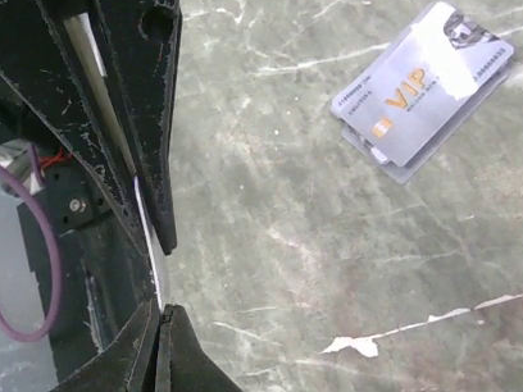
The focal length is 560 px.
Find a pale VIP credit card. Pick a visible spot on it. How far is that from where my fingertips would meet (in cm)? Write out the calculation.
Where the fingertips would meet: at (161, 315), depth ~ 14.9 cm
Pale VIP credit card: at (435, 74), depth ~ 32.1 cm
Forward = object depth - fingertip depth = 32.1 - 14.9 = 17.2 cm
Right of the fingertips ~ 15.2 cm
Down from the fingertips ~ -11.8 cm
Straight-line distance = sqrt(forward**2 + right**2 + down**2) = sqrt(17.2**2 + 15.2**2 + (-11.8)**2) = 25.8 cm
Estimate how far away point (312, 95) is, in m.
0.37
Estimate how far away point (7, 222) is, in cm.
52.2
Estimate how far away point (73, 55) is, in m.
0.12
